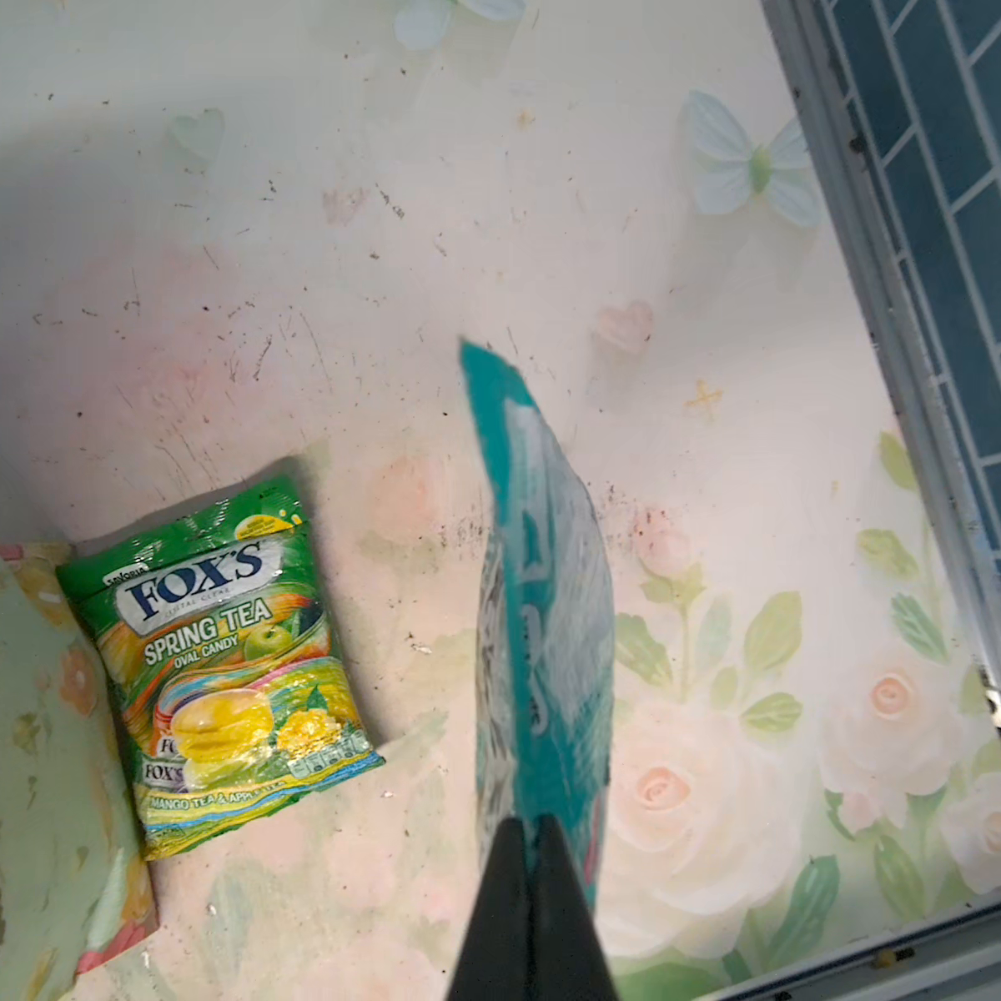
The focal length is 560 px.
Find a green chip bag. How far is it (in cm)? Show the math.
Position in the image: (200, 610)
Edges: (173, 522), (266, 814)
Size in pixels = sqrt((266 - 173)^2 + (814 - 522)^2) = 306 px
Actual size ≈ 15.8 cm
Depth = focal length * actual size / size in pixels = 560 * 15.8 / 306 = 28.9 cm
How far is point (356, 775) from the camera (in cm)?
31.0
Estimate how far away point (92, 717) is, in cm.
27.6
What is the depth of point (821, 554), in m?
0.35
